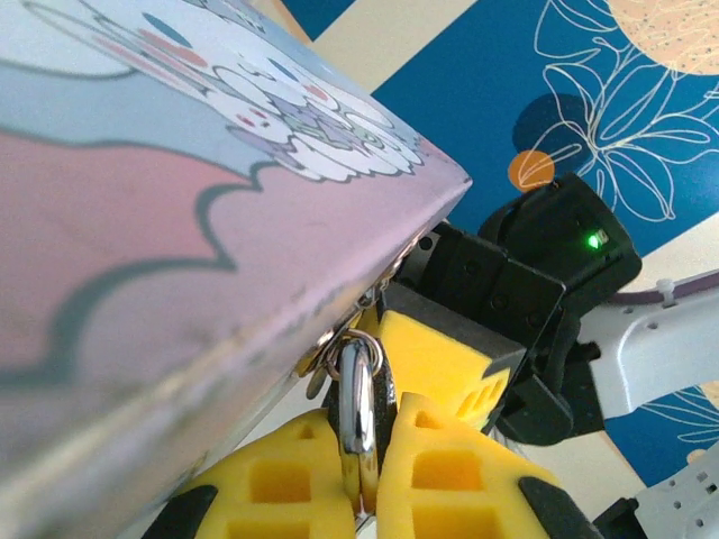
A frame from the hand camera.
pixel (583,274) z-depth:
23.3 cm
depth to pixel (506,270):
17.3 cm
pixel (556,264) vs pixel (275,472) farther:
pixel (556,264)
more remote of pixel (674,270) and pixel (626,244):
pixel (674,270)
